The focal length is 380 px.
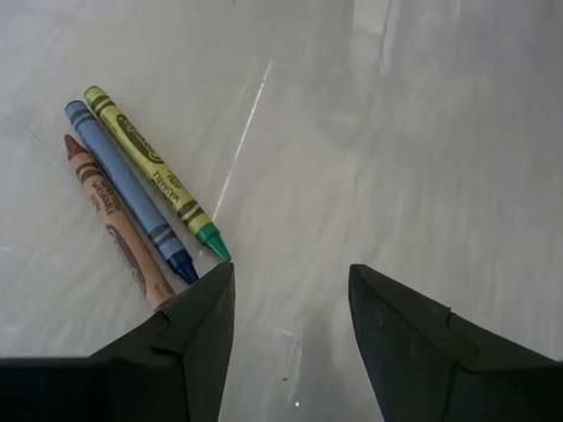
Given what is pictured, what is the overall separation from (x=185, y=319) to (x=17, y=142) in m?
0.124

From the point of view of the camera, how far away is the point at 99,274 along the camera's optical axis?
0.127 m

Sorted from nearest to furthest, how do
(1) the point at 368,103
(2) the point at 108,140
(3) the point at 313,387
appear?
(3) the point at 313,387
(2) the point at 108,140
(1) the point at 368,103

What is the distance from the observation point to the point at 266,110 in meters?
0.166

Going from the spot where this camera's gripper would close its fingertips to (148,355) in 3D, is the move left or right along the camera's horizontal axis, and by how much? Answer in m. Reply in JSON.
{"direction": "left", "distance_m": 0.024}

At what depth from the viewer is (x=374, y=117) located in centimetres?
17.2

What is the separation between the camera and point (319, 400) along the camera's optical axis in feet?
0.393

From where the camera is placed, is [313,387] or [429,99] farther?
[429,99]

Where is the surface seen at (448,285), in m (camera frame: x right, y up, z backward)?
(0.061, -0.027, -0.142)

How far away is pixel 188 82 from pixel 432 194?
115 millimetres

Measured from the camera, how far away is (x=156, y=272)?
0.124 metres

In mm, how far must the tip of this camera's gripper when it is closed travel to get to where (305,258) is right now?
30

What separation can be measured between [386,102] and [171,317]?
14.4cm

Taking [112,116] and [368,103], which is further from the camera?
[368,103]

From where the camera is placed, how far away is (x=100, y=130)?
144 mm

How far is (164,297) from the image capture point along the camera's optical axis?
0.397 ft

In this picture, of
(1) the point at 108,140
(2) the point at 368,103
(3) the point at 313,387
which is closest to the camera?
(3) the point at 313,387

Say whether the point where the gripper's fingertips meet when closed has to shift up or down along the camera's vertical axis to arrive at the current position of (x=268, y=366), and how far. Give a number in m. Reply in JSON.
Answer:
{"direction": "down", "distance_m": 0.030}

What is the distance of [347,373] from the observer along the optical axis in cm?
12.4

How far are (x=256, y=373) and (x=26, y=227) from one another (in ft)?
0.314

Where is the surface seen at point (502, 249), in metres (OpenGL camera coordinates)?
(0.086, -0.015, -0.152)

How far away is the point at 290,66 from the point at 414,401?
0.493 ft

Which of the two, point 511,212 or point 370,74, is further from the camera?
point 370,74

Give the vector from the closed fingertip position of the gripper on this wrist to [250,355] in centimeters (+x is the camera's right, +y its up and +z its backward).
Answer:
(-1.4, -2.7, -1.3)

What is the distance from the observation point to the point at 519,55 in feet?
0.661

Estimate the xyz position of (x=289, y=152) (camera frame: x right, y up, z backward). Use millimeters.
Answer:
(3, 24, -158)

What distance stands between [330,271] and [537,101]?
0.139 metres
